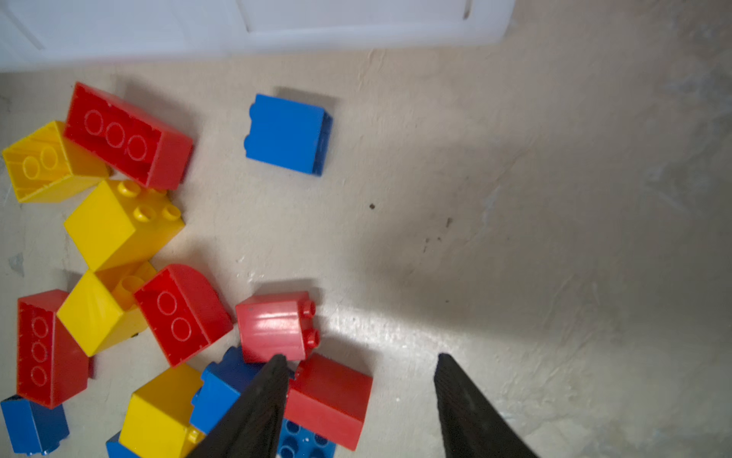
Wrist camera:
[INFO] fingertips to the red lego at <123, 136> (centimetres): left by 13.4; up by 6.4; forward by 9.2
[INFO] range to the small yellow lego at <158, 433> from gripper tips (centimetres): 13.7
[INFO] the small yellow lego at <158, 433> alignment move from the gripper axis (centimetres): left by 11.3; down by 7.5
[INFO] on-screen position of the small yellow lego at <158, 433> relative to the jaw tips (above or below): below
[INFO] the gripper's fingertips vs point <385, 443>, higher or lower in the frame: higher
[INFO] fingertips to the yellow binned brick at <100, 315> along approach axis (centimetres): 4.9
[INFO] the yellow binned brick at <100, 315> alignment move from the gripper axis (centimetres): left by 14.7; down by 2.1
